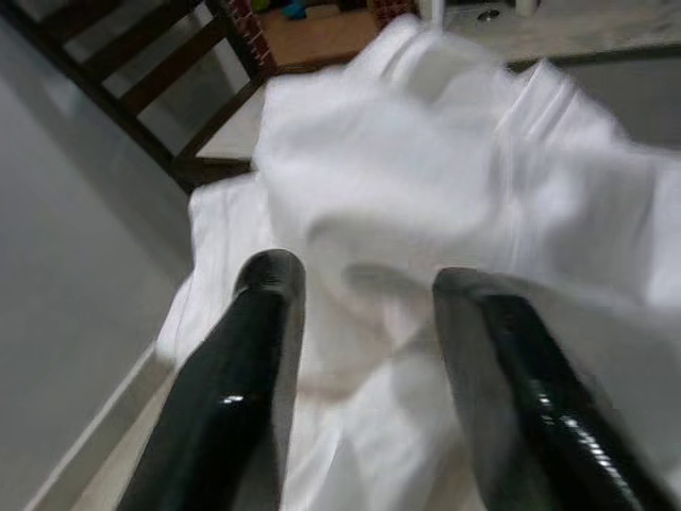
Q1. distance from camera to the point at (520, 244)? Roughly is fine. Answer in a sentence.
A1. Seen from the camera, the point at (520, 244) lies at a depth of 10 cm.

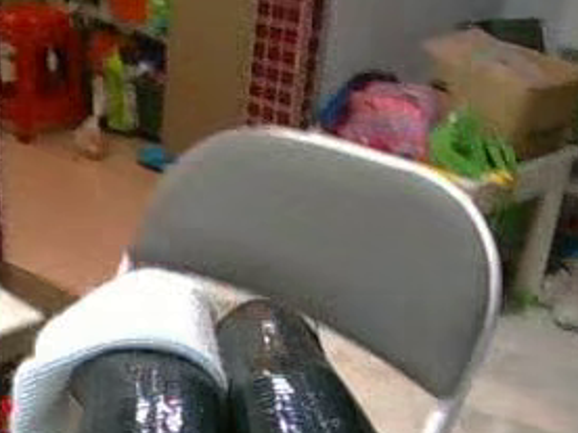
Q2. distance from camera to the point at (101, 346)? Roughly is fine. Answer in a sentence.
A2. Seen from the camera, the point at (101, 346) lies at a depth of 8 cm.

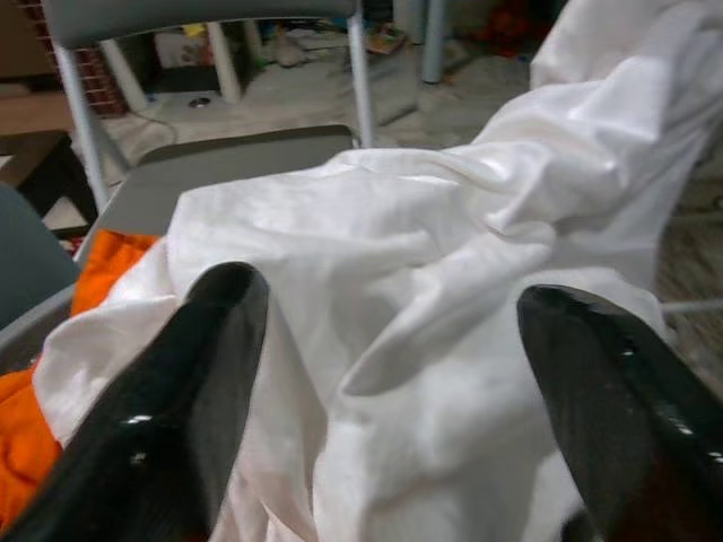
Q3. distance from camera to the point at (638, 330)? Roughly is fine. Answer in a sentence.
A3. Seen from the camera, the point at (638, 330) lies at a depth of 7 cm.

